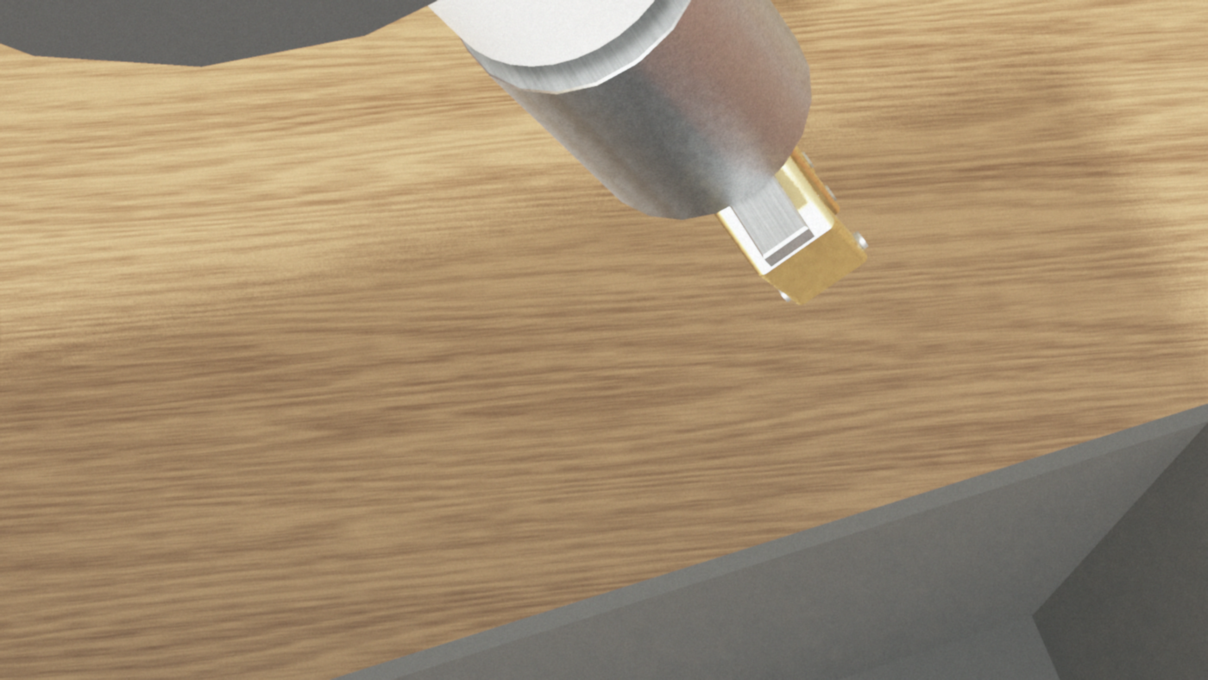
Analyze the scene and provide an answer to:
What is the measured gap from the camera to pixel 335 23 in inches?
10.23

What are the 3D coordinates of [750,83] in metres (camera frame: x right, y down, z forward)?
(0.028, -0.050, 0.362)

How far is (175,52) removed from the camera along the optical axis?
0.842 feet

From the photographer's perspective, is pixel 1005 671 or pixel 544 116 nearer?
pixel 544 116

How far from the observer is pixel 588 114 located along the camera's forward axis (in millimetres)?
346

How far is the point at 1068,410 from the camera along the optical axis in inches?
24.63

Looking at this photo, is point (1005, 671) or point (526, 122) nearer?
point (1005, 671)

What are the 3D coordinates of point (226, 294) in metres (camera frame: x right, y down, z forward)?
(-0.127, -0.015, 0.630)

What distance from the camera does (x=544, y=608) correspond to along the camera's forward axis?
1.936 feet

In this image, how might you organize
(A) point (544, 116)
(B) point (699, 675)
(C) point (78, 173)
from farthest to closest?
(C) point (78, 173) → (B) point (699, 675) → (A) point (544, 116)

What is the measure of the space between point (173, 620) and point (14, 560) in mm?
55

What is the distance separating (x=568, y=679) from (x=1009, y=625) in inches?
7.41

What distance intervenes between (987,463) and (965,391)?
0.026m

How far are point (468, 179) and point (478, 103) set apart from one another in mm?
31

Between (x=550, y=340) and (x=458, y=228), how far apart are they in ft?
0.173

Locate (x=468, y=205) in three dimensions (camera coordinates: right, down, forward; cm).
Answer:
(-4.7, -4.6, 64.8)

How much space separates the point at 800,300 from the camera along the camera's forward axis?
445 millimetres

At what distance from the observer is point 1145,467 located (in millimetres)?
462

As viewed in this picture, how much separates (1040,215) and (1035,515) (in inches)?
8.29

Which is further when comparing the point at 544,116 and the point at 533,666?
the point at 533,666

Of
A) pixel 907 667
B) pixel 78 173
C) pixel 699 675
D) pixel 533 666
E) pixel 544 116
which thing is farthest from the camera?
pixel 78 173

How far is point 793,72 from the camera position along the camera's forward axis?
37.9 centimetres

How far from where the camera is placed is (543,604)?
59.1 centimetres
